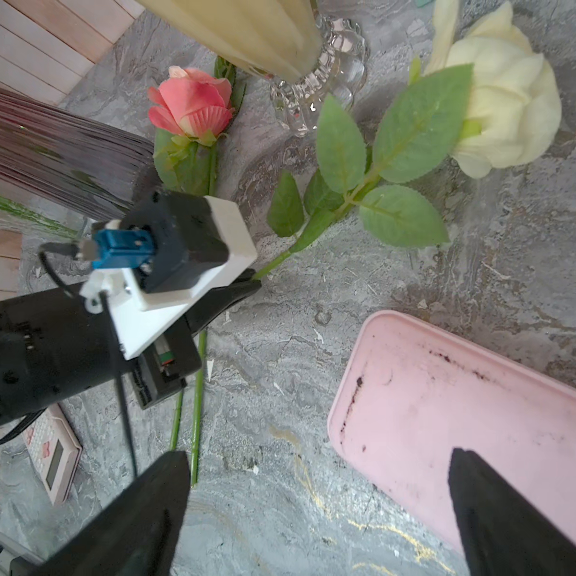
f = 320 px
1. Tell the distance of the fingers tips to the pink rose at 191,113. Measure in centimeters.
29.7 cm
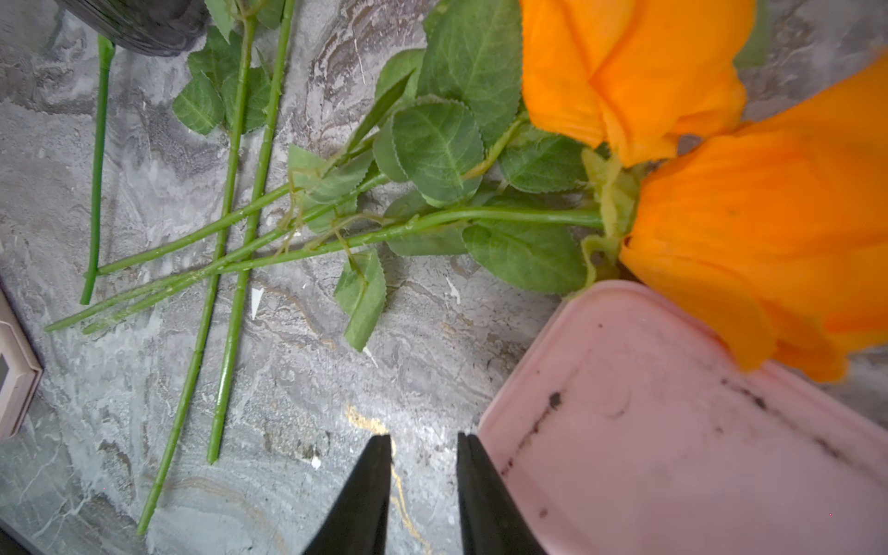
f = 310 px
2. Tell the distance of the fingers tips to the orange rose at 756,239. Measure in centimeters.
9.7 cm
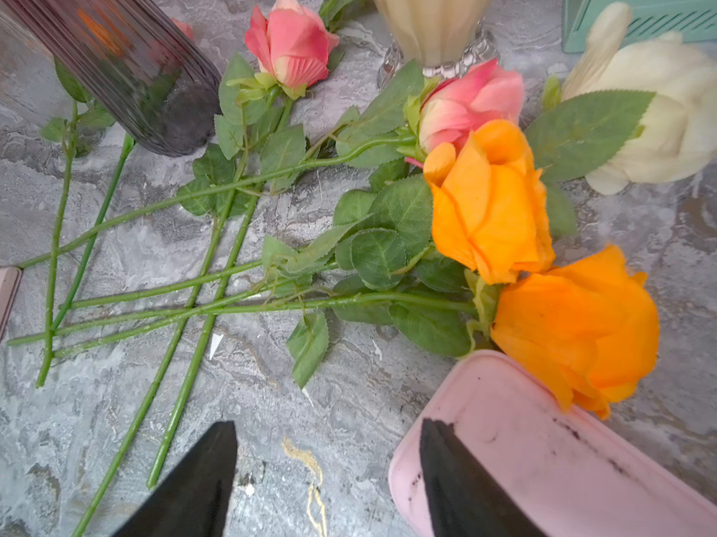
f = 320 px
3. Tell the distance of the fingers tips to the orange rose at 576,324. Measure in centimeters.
10.8 cm
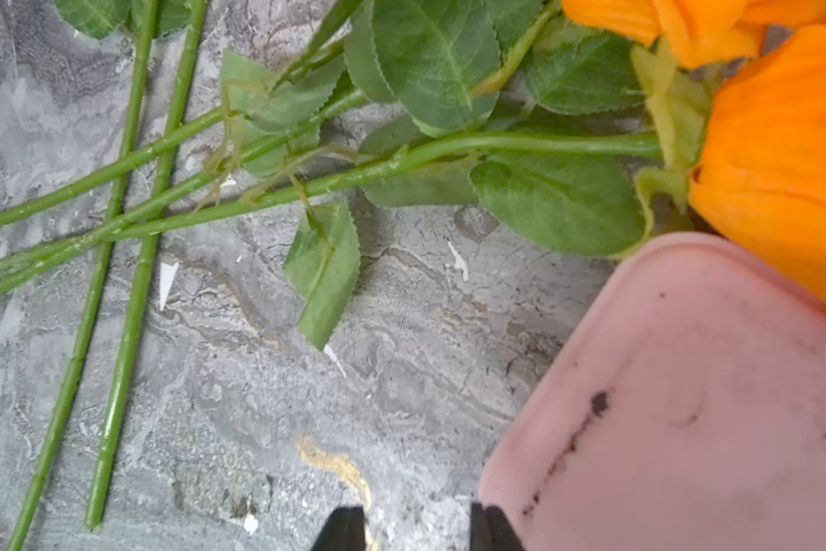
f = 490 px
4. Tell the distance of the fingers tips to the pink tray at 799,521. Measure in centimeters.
7.6 cm
